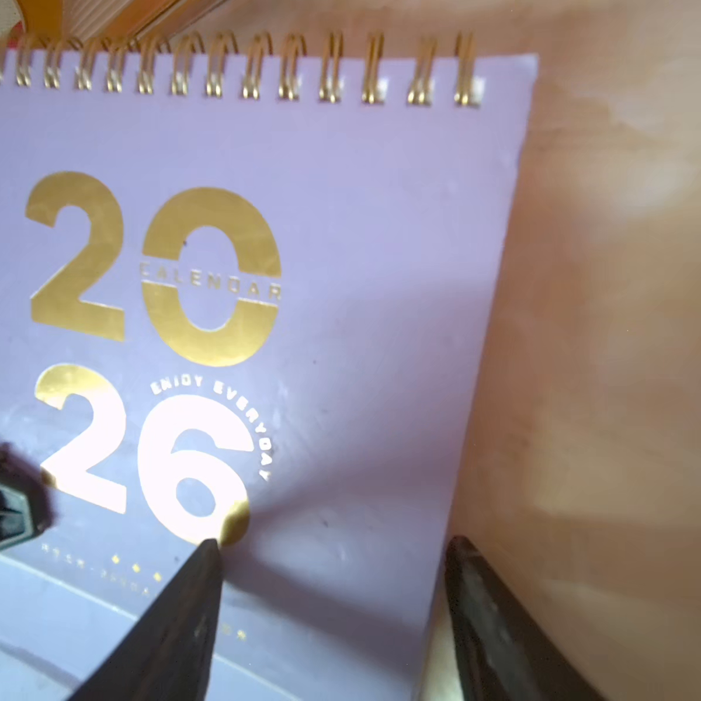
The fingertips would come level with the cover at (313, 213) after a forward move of 0.016 meters.
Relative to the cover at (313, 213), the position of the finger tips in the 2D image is lower.
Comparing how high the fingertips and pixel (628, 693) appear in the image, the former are higher.
